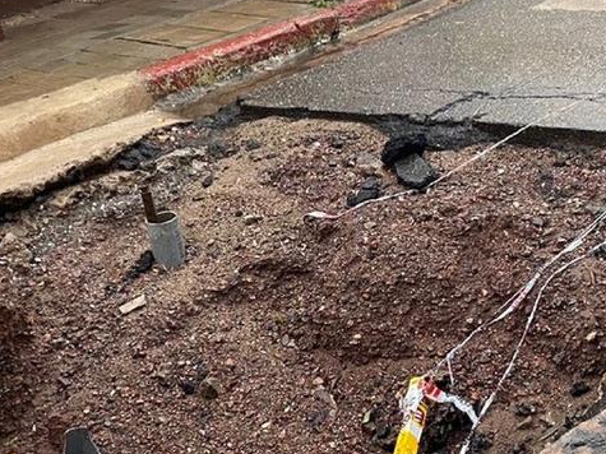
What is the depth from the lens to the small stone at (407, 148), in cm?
535.2
